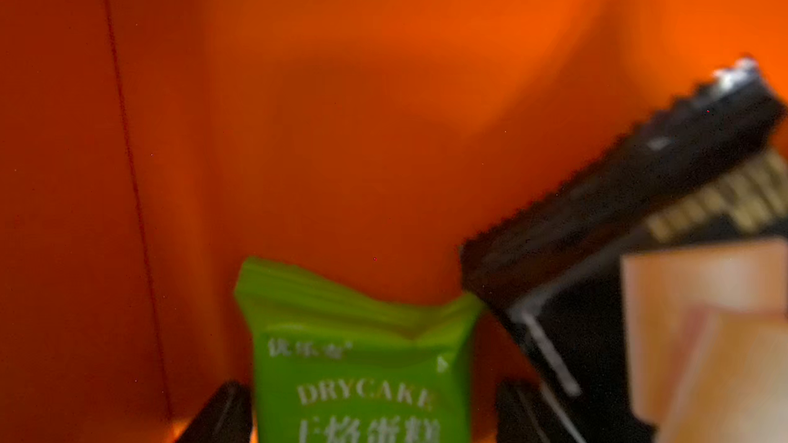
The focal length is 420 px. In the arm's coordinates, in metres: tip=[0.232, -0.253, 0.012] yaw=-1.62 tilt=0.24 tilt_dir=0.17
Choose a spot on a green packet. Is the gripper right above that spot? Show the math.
Green packet: pixel (358, 440)
Spot straight below the gripper: (376, 398)
Gap right in the image ≈ -0.003 m
Gap up in the image ≈ -0.001 m
Image right, in the arm's axes = (cos(yaw), sin(yaw)) = (cos(-1.62), sin(-1.62)) = (-0.049, -0.999)
Image up, in the arm's axes = (-sin(yaw), cos(yaw)) = (0.999, -0.049)
Move = gap right × image right + gap up × image up = -0.003 × (-0.049, -0.999) + (-0.001) × (0.999, -0.049) = (-0.001, 0.003) m
Goal = tip + move = (0.232, -0.253) + (-0.001, 0.003) = (0.231, -0.250) m
Distance to move = √((-0.001)² + 0.003²) = 0.003 m
Lined up (within 0.02 m)? 0.003 < 0.02, so yes
